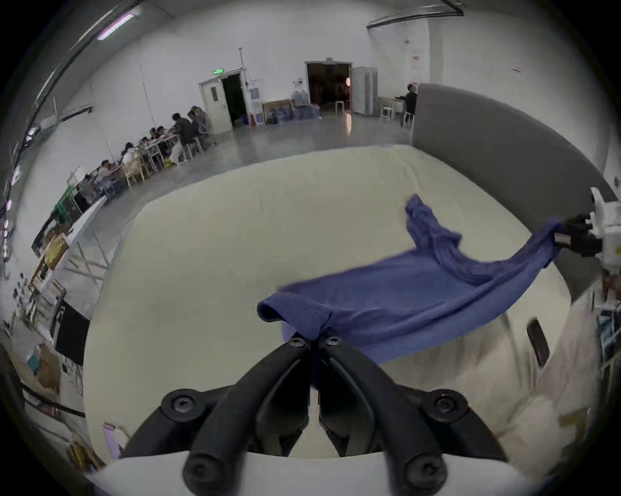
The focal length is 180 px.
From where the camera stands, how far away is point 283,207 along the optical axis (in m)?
0.639

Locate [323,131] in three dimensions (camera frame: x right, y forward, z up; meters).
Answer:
(0.274, 3.501, 2.571)

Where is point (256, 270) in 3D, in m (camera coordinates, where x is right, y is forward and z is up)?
(-0.141, 0.461, -0.057)

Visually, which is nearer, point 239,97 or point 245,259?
point 245,259

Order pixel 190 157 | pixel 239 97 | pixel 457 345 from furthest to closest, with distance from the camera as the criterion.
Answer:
pixel 239 97
pixel 190 157
pixel 457 345

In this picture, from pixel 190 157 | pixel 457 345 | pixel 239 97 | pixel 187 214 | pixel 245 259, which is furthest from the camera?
pixel 239 97

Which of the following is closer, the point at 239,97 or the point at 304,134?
the point at 304,134

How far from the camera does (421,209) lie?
547 mm

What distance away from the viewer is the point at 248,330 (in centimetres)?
35.2

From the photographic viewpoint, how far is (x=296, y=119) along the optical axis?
4736mm

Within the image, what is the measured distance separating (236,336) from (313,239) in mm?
322

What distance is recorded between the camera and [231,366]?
0.299 metres

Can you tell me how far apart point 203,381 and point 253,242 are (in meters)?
0.396

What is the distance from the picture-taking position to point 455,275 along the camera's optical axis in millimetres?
371

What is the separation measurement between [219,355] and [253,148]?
3571 millimetres

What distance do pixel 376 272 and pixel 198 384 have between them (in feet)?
1.560

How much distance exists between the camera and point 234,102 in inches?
178.29

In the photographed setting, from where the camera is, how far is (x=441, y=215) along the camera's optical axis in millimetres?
548

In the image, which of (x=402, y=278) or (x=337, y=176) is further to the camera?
(x=337, y=176)

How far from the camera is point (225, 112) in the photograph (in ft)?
14.870

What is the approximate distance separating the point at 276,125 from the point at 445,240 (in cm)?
562.0

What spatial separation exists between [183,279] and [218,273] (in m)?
0.123

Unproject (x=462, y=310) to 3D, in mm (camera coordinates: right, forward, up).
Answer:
(339, 304, -139)
